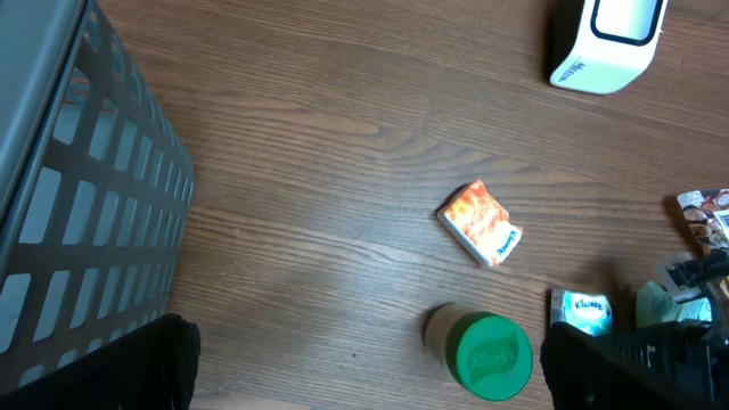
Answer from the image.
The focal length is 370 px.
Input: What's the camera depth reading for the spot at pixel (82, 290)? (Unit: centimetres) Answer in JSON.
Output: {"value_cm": 16.0}
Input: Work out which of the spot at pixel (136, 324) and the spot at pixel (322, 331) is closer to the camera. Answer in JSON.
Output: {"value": "spot at pixel (136, 324)"}
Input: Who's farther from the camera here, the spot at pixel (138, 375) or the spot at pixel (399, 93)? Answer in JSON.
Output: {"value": "spot at pixel (399, 93)"}
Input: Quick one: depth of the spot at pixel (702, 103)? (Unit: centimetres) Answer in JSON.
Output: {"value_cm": 45.8}
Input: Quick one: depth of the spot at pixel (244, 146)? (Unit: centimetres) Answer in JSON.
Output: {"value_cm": 37.2}
